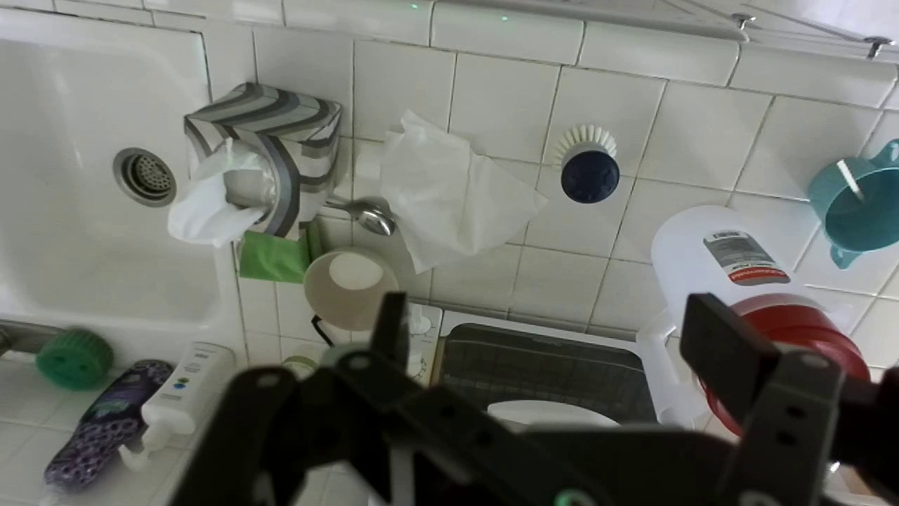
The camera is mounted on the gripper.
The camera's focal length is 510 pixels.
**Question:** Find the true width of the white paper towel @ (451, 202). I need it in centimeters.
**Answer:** 17.6 centimeters

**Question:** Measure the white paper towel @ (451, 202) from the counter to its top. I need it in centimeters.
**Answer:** 3.2 centimeters

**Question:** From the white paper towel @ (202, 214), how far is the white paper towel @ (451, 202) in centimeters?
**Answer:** 27.9 centimeters

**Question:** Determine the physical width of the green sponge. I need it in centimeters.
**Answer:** 10.5 centimeters

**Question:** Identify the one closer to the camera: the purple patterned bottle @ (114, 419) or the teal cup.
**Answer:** the teal cup

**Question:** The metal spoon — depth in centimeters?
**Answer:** 65.1 centimeters

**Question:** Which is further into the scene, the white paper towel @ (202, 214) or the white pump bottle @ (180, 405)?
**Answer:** the white pump bottle

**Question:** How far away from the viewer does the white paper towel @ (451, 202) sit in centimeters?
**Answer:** 63.3 centimeters

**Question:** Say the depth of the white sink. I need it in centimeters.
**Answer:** 79.4 centimeters

